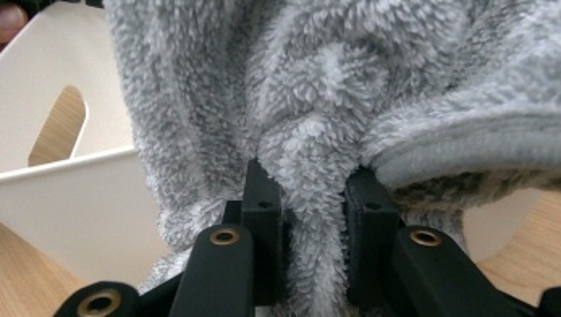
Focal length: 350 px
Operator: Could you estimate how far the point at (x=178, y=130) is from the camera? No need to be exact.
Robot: 3 inches.
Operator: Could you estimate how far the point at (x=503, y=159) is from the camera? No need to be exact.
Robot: 3 inches.
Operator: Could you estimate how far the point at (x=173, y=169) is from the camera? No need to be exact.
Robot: 4 inches.
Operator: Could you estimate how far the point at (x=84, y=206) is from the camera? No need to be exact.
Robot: 5 inches.
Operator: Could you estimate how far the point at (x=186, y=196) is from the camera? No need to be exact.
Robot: 4 inches.
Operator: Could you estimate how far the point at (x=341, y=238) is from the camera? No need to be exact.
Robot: 3 inches.
